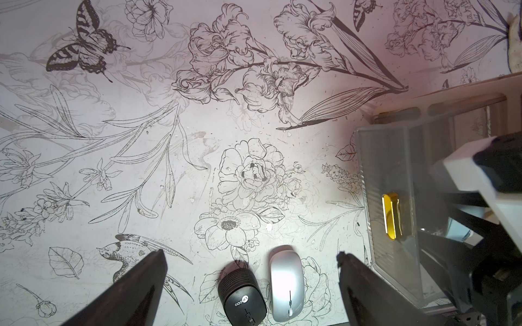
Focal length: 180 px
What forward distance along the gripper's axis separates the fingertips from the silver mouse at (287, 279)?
11.3 centimetres forward.
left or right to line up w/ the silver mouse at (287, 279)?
Should be right.
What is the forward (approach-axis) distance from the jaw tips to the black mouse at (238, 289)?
Still 9.2 centimetres.
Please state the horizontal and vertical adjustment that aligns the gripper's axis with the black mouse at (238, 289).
Move the gripper 2.0 centimetres to the left and 18.3 centimetres down.
